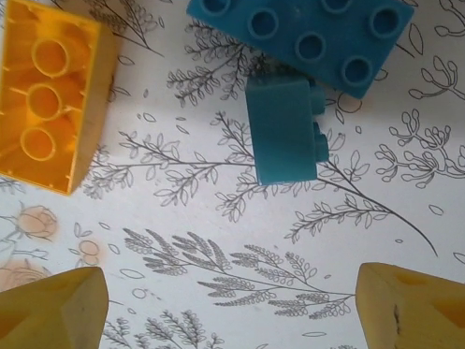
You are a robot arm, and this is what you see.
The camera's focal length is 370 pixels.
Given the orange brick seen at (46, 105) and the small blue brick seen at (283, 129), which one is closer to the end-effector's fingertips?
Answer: small blue brick
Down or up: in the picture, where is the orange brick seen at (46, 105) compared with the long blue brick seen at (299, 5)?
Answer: down
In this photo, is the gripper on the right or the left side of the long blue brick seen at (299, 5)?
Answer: left
